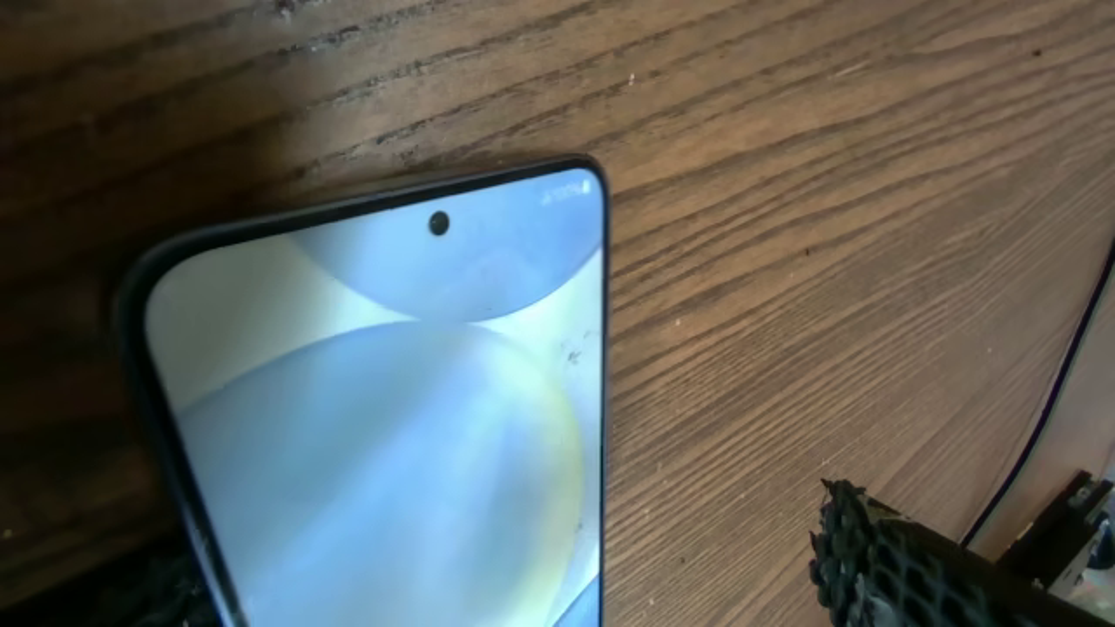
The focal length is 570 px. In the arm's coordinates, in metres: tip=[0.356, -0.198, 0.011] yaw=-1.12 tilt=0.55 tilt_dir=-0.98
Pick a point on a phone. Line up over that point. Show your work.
Phone: pixel (366, 333)
Going straight down, the gripper lands at: (502, 453)
Gap right in the picture ≈ -0.023 m
Gap up in the picture ≈ 0.031 m
Picture right, in the arm's axes = (cos(yaw), sin(yaw)) = (cos(-1.12), sin(-1.12)) = (0.436, -0.900)
Picture up, in the arm's axes = (-sin(yaw), cos(yaw)) = (0.900, 0.436)
Move = gap right · picture right + gap up · picture up = -0.023 · (0.436, -0.900) + 0.031 · (0.900, 0.436) = (0.018, 0.034) m
Goal = tip + move = (0.356, -0.198) + (0.018, 0.034) = (0.374, -0.164) m
Distance to move = √(0.018² + 0.034²) = 0.038 m
Lined up to begin with (within 0.02 m)? 0.038 ≥ 0.02, so no
